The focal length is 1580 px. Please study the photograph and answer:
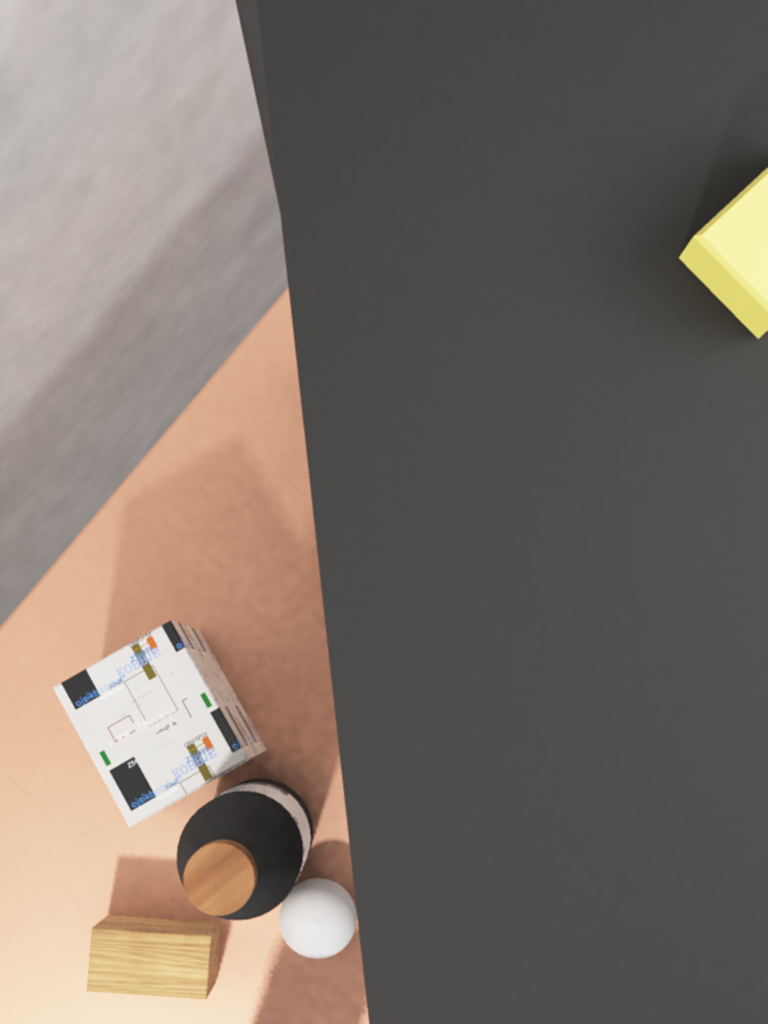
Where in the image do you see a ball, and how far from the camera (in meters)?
[317, 918], 0.848 meters

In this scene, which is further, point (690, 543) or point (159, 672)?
point (159, 672)

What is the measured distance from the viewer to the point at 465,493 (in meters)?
0.352

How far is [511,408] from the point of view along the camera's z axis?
35.4cm

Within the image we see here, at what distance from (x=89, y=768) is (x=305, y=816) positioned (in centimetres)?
13.5

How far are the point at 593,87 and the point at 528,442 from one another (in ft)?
0.276

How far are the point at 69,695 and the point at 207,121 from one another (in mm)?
590

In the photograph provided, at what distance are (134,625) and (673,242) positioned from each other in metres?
0.602

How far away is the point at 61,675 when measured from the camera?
905 millimetres

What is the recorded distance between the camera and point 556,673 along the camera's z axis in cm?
34.8

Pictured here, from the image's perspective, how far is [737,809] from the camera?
344mm

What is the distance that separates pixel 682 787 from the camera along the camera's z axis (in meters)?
0.345

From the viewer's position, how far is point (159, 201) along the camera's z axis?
1.254 metres

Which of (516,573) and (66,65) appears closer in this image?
(516,573)

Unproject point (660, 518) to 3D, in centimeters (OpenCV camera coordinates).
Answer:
(6.2, 0.1, 35.2)

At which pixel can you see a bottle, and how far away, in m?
(245,849), 0.680 m

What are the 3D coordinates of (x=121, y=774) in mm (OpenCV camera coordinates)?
(-129, 129, 776)

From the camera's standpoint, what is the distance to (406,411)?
0.354m

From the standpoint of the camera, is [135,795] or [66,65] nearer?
[135,795]
